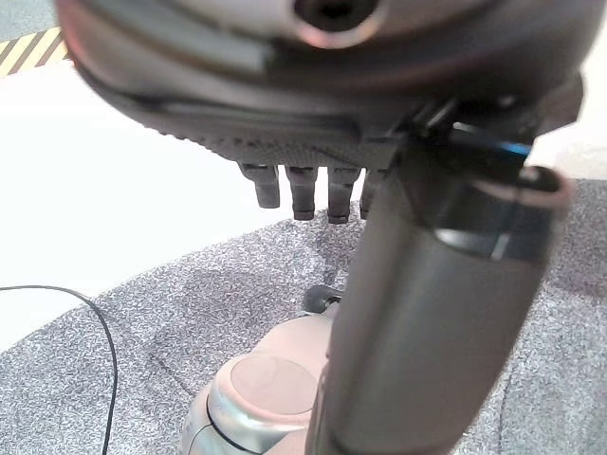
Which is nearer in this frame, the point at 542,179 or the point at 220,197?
the point at 542,179

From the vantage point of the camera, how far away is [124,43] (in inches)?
2.39

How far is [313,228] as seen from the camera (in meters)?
0.51

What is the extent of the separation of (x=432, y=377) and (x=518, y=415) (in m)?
0.57

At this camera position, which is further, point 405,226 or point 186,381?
point 186,381

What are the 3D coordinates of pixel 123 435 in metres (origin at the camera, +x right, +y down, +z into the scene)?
(-0.323, 0.329, 0.482)

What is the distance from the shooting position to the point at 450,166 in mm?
71

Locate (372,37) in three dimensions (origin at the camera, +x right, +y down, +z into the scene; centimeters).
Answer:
(1.1, -4.1, 5.8)

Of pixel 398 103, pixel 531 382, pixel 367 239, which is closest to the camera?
pixel 398 103

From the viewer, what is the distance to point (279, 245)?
20.01 inches

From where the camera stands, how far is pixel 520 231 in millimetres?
67

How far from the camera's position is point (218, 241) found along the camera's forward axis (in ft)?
1.67

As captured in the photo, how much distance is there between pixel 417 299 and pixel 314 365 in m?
0.18

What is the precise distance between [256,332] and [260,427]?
34.4 cm

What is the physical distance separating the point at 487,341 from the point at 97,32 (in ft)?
0.39

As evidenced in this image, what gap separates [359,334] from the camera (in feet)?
0.29

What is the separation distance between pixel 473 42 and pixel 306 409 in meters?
0.20

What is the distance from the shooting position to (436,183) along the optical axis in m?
0.07

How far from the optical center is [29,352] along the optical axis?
492mm

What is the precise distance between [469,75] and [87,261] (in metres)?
0.62

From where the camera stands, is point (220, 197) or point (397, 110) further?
point (220, 197)

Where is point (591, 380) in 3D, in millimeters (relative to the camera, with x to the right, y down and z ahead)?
(477, 244, 490)

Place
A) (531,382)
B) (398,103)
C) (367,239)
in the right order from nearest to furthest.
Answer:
(398,103) < (367,239) < (531,382)
